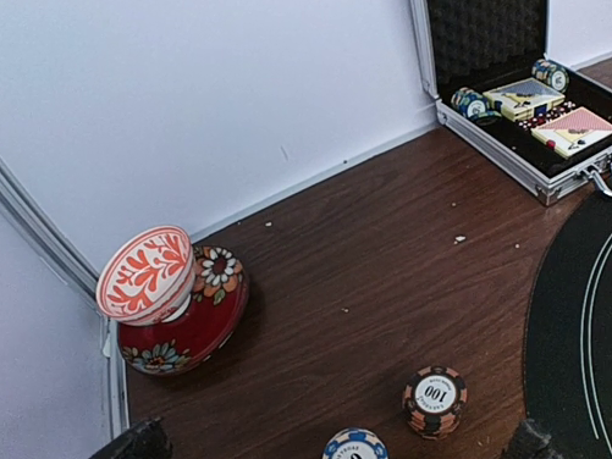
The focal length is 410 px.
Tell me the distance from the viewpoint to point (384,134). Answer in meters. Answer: 0.523 m
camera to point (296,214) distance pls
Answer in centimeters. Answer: 46.9 cm
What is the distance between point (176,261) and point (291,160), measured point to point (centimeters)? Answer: 18.9 cm
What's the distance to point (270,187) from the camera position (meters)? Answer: 0.520 m
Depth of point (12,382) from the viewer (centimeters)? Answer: 29.6 cm
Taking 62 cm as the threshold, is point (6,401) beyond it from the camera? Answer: no
